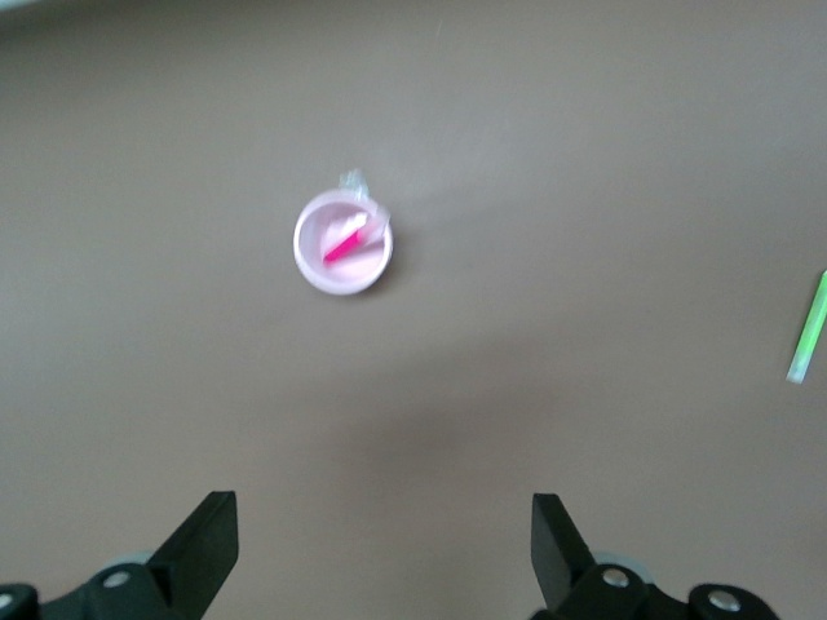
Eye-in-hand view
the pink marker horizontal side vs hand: left
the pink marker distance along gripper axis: 0.381 m
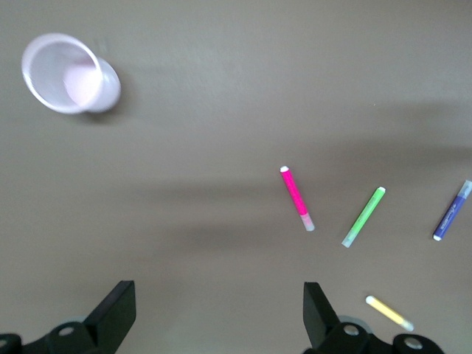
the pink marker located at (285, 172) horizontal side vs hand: right
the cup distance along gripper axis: 0.276 m
